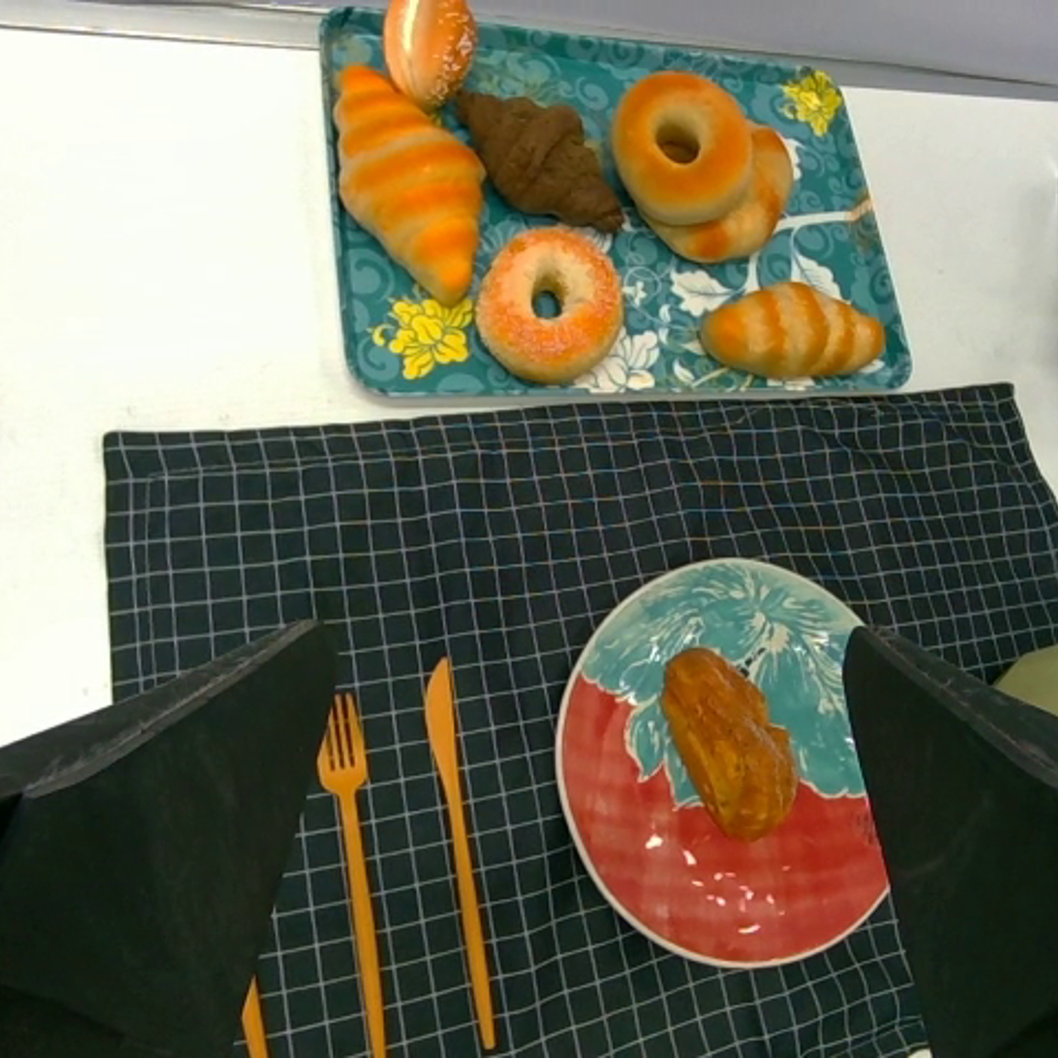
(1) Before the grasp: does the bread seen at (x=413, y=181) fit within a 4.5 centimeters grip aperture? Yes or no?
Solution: no
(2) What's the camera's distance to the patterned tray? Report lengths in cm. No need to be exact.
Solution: about 50 centimeters
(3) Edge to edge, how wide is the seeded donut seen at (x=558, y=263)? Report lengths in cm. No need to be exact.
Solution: about 8 centimeters
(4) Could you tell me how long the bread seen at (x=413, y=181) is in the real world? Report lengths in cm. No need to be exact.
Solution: about 11 centimeters
